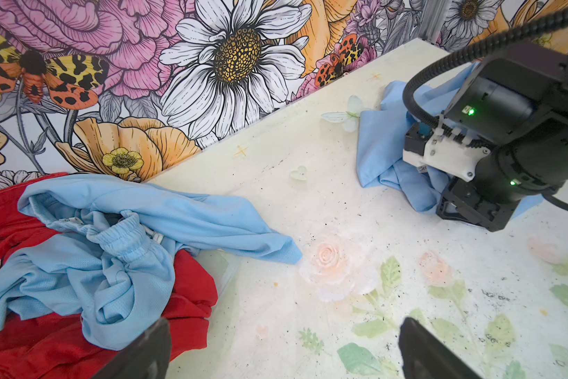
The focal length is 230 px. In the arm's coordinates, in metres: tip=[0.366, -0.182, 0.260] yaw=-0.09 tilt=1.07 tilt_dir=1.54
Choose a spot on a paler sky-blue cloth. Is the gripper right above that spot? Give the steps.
Paler sky-blue cloth: pixel (98, 272)
Where the gripper would land: (306, 360)
Offset right in the picture ≈ -0.223 m
Offset up in the picture ≈ 0.075 m
Picture right, in the arm's axes = (cos(yaw), sin(yaw)) = (cos(-0.09), sin(-0.09)) = (0.996, -0.090)
Picture up, in the arm's axes = (-sin(yaw), cos(yaw)) = (0.090, 0.996)
Move = offset right * picture right + offset up * picture up = -0.223 * (0.996, -0.090) + 0.075 * (0.090, 0.996) = (-0.215, 0.095) m
New position = tip + move = (0.366, -0.182) + (-0.215, 0.095) = (0.151, -0.087) m
Distance to move = sqrt((-0.215)^2 + 0.095^2) = 0.235 m
Lined up (within 0.02 m)? 0.235 >= 0.02, so no
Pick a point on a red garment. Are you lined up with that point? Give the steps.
Red garment: pixel (32, 363)
Where the gripper would land: (306, 360)
Offset right in the picture ≈ -0.241 m
Offset up in the picture ≈ -0.005 m
Picture right, in the arm's axes = (cos(yaw), sin(yaw)) = (cos(-0.09), sin(-0.09)) = (0.996, -0.090)
Picture up, in the arm's axes = (-sin(yaw), cos(yaw)) = (0.090, 0.996)
Move = offset right * picture right + offset up * picture up = -0.241 * (0.996, -0.090) + (-0.005) * (0.090, 0.996) = (-0.240, 0.017) m
New position = tip + move = (0.366, -0.182) + (-0.240, 0.017) = (0.126, -0.165) m
Distance to move = sqrt((-0.240)^2 + 0.017^2) = 0.241 m
Lined up (within 0.02 m)? 0.241 >= 0.02, so no
